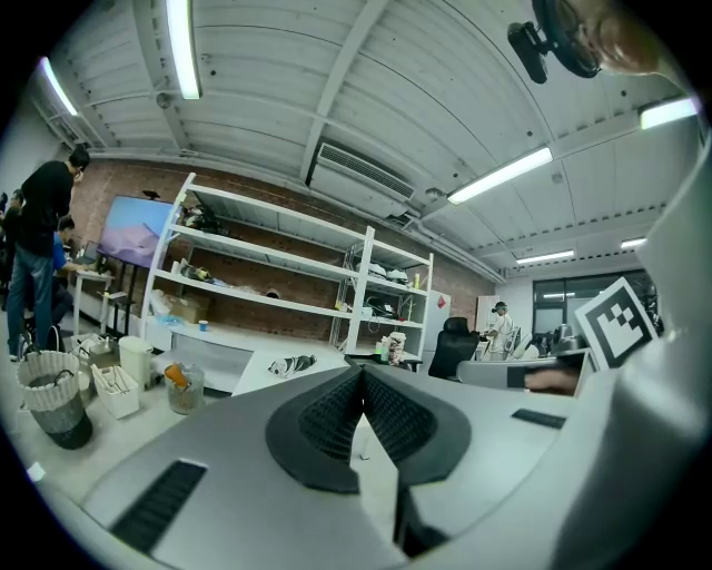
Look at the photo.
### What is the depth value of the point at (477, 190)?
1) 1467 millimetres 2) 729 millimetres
1

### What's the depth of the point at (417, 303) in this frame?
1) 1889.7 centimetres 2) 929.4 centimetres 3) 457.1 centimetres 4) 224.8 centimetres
4

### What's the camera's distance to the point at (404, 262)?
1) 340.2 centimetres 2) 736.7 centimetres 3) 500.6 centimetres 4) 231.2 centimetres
4

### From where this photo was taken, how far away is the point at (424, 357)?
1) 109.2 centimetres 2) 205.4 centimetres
2

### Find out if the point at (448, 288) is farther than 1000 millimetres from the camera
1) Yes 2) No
1

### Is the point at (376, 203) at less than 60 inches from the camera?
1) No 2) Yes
1

